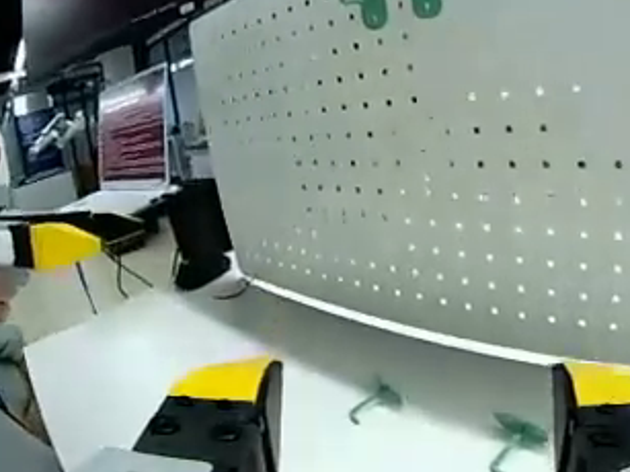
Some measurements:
Query: Please report the distance between the lens and the spot at pixel x=530, y=124. [mm] Roughly is fine. Answer in JSON.
Result: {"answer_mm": 260}
Query: The spot at pixel x=280, y=191 — depth? [mm] Roughly is fine. Answer in JSON.
Result: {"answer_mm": 492}
Query: For this image, determine the depth of the spot at pixel x=177, y=64. [mm] Roughly is fine. Answer in JSON.
Result: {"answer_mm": 5473}
Query: Depth estimate for the spot at pixel x=356, y=464, please. [mm] Roughly is fine. Answer in JSON.
Result: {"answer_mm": 287}
Query: which one is more distant the spot at pixel x=392, y=167 or the spot at pixel x=35, y=195
Answer in JSON.
Result: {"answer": "spot at pixel x=35, y=195"}
Query: What is the distance between the camera and the spot at pixel x=434, y=191? [mm] Roughly is fine. Answer in JSON.
Result: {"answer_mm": 341}
